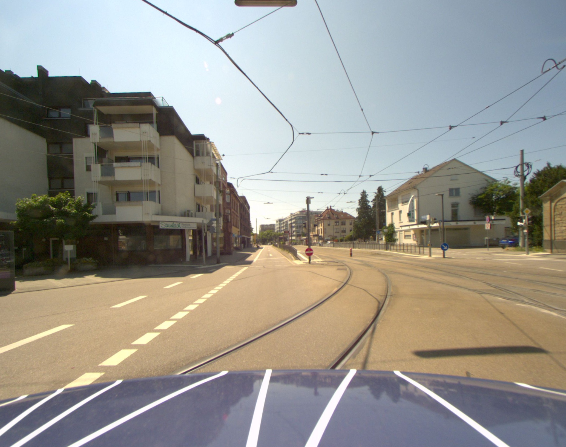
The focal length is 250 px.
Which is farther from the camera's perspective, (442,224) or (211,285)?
(442,224)

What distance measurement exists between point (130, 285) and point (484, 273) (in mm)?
15066

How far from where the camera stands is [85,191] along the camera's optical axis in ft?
61.6

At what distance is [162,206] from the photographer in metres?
19.1

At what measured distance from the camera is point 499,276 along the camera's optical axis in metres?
9.61

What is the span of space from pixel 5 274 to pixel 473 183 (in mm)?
52542

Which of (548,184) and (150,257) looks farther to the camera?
(548,184)

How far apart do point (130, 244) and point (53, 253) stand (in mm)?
6040

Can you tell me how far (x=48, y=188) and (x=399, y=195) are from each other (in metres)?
49.9

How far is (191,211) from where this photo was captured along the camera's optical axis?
21.2 meters

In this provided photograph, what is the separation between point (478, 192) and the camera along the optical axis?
41496 millimetres

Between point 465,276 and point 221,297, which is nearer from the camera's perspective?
point 221,297

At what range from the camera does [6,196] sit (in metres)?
15.5

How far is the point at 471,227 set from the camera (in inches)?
1433

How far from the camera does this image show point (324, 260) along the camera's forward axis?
1890 centimetres

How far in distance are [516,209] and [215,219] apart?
2856 centimetres

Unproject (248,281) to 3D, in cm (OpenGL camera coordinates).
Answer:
(-159, -264, -1089)

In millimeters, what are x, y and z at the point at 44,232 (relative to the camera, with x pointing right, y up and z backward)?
(-13308, -533, -13095)

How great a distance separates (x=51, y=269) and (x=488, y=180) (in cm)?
5369

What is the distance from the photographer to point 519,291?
23.1 ft

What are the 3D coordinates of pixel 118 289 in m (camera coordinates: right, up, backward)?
(-6.93, -2.75, -9.82)

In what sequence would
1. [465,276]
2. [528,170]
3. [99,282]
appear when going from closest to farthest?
[465,276], [99,282], [528,170]

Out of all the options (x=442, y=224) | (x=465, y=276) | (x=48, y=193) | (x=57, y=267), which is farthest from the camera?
(x=442, y=224)
